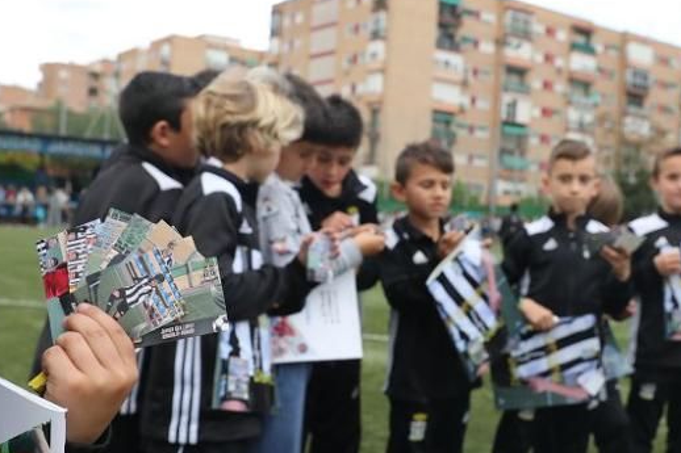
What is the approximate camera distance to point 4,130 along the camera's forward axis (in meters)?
34.1

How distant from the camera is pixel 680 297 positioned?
4074 millimetres

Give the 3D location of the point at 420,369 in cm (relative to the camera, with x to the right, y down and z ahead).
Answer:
(32, 58, 352)

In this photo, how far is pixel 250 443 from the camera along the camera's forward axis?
2613mm

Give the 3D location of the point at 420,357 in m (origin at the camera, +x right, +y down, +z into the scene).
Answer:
(0.32, 0.53, 3.52)

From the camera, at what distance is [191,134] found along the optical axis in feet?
10.2

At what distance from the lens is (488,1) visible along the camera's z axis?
201 feet

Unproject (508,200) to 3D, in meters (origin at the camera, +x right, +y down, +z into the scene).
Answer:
(12.01, -1.89, 61.64)

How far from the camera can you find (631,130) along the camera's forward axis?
68.4 m

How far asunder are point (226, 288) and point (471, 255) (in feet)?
3.96

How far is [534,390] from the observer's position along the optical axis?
138 inches

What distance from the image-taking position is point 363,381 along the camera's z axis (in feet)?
23.1

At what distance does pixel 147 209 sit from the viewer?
2882 mm

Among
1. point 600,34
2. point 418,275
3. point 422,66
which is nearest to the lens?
point 418,275

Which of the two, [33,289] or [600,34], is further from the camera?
[600,34]

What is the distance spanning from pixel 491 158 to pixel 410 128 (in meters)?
7.28

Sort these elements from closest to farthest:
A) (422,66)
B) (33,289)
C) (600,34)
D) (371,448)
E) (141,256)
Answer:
(141,256) → (371,448) → (33,289) → (422,66) → (600,34)

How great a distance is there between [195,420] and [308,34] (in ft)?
208

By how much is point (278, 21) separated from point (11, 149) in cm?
3728

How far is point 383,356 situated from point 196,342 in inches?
227

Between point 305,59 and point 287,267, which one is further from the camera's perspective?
point 305,59

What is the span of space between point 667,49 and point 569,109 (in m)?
13.2

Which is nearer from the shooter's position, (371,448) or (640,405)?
(640,405)
